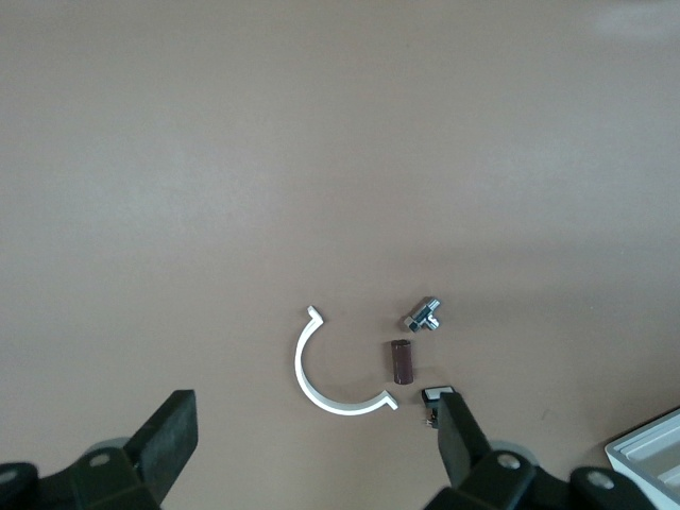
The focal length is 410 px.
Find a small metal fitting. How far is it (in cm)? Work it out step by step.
Location: (423, 318)
Edges: (418, 308), (436, 328)
Span in the image = √((436 - 418)² + (328 - 308)²) = 27 px
Physical span ≈ 4.0 cm
Depth = focal length × physical span / span in the image = 410 × 4.0 / 27 = 60.7 cm
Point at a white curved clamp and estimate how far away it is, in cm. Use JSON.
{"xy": [347, 409], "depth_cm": 61.8}
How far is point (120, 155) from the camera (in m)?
0.583
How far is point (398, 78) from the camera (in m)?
0.591
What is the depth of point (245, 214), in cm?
60.0
